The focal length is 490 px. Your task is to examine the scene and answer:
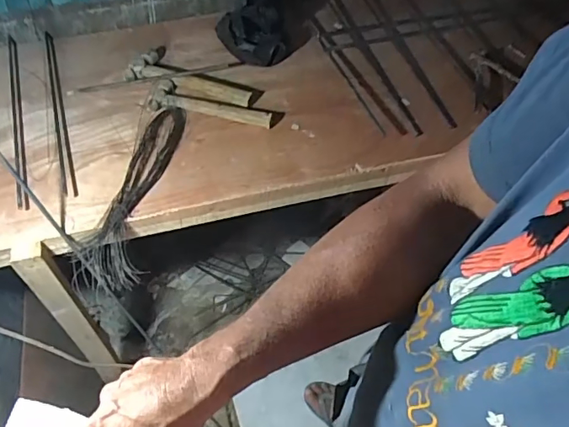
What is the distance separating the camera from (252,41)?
3.867ft

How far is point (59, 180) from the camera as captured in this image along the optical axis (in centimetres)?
97.3

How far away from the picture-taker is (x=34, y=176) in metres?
0.977

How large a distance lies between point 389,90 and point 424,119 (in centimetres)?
10.8

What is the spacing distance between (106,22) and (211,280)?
869 millimetres

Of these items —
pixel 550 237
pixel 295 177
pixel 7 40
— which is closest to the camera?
pixel 550 237

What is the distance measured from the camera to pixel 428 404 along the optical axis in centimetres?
32.7

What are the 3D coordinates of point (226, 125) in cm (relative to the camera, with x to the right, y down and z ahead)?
(-13.0, -19.0, 108.5)

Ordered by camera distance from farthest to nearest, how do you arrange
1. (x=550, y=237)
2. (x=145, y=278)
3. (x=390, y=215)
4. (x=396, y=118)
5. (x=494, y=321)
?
(x=145, y=278) → (x=396, y=118) → (x=390, y=215) → (x=494, y=321) → (x=550, y=237)

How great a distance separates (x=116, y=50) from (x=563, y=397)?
1.325m

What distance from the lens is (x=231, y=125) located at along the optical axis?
42.71 inches

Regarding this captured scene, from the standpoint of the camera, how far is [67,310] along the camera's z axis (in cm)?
100.3

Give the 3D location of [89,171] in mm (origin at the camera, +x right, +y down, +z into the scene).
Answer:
(-402, -87, 991)

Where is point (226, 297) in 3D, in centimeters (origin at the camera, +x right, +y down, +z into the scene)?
(-20.0, 29.1, 167.6)

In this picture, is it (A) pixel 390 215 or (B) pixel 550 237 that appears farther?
(A) pixel 390 215

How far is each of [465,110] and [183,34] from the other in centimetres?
74.6

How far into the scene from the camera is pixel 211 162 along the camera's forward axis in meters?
1.017

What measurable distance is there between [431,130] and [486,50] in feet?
1.064

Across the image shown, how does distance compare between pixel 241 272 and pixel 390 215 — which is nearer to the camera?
pixel 390 215

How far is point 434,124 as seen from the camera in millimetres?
1098

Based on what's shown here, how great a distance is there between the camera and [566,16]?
1389 millimetres

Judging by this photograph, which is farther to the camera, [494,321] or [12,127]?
[12,127]

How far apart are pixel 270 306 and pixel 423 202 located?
5.59 inches
